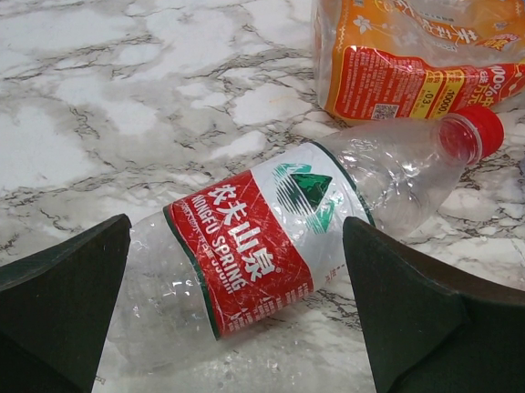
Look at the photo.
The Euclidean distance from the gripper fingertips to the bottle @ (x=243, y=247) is 1 cm.
